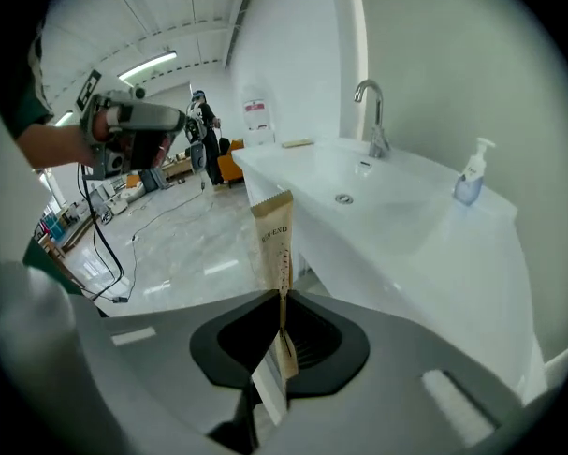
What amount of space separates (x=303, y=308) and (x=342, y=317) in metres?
0.03

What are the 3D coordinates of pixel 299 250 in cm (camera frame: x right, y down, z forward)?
(3.6, 5.2, 31.3)

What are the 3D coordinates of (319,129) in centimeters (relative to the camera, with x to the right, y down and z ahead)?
(20.9, -58.0, 71.8)

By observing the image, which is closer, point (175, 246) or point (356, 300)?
point (356, 300)

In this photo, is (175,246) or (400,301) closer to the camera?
(400,301)

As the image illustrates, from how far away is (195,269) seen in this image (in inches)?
42.51

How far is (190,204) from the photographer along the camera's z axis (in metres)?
2.05

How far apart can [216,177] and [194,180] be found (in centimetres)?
136.1

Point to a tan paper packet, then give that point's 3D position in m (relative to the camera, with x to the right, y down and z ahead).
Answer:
[275, 235], at (-0.007, 0.007, 0.124)

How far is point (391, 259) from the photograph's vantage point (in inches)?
4.64

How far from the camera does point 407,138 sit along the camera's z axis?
1.396 feet

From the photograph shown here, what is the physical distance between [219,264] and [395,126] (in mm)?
1459

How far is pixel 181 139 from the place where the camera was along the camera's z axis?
10.633ft

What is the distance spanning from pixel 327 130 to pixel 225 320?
0.88 meters

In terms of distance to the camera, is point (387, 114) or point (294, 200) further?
point (387, 114)

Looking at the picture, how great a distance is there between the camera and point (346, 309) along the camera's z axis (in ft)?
0.24

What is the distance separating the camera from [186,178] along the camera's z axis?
3.31m

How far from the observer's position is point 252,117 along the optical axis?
1240mm
